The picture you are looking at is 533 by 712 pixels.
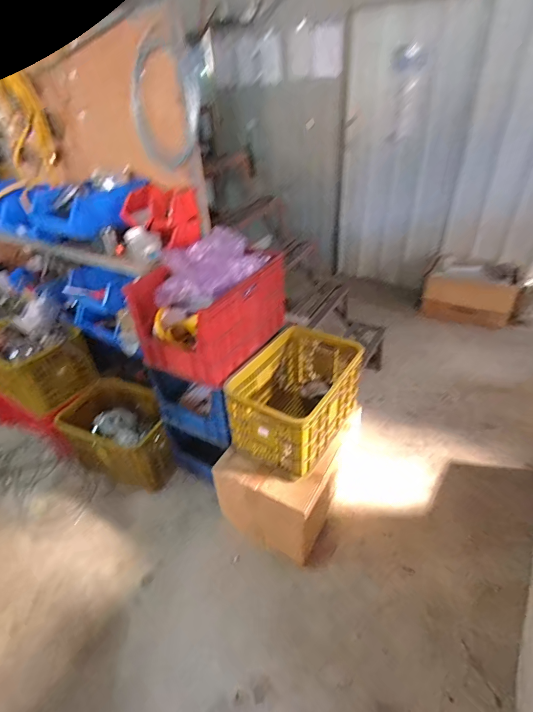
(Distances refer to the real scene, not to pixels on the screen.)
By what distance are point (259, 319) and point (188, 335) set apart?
297 millimetres

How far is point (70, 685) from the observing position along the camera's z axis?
1231 millimetres

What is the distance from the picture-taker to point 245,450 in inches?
56.46

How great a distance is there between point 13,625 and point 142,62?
203.0 cm

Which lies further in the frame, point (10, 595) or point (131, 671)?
point (10, 595)

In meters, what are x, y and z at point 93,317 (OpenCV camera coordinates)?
(-0.815, -0.183, 1.752)

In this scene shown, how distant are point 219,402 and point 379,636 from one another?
971mm

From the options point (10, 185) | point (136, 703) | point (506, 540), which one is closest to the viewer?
point (136, 703)

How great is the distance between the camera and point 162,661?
1247mm

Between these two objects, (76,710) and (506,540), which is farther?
(506,540)

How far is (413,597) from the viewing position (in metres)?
1.348

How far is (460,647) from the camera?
4.009 ft

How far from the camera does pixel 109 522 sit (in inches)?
62.12

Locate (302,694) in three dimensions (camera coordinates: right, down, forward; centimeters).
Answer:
(11.3, 104.8, 115.3)

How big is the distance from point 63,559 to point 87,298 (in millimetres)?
1092

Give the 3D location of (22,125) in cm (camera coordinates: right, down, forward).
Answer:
(-112.6, -106.1, 171.5)

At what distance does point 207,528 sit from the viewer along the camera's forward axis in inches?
61.18

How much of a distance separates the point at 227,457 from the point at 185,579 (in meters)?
0.485

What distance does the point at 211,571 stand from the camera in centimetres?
144.3

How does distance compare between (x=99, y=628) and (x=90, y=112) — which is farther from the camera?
(x=90, y=112)

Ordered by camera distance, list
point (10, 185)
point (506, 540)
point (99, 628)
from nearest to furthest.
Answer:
point (99, 628)
point (506, 540)
point (10, 185)

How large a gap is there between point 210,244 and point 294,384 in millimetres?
715

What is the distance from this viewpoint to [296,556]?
1448 millimetres
